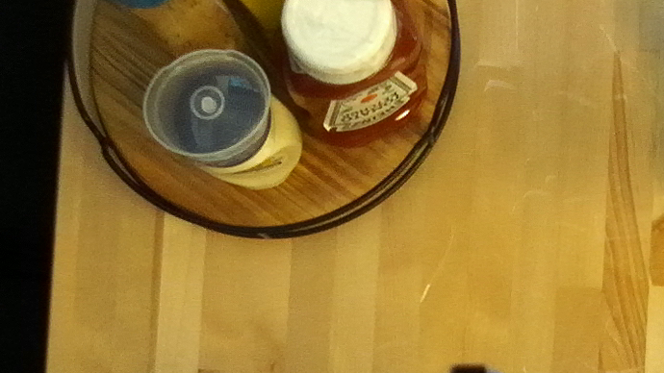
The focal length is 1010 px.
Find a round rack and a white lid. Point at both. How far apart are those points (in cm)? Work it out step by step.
Round rack: pixel (346, 177), depth ≈ 62.4 cm
White lid: pixel (341, 11), depth ≈ 46.8 cm
Gap in the image plane ≈ 5.3 cm
Depth gap = 62.4 - 46.8 = 15.6 cm
Distance = sqrt(gap in the image plane^2 + depth gap^2) = sqrt(5.3^2 + 15.6^2) = 16.5 cm
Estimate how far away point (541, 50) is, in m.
0.639
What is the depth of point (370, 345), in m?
0.644
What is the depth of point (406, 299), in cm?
64.2
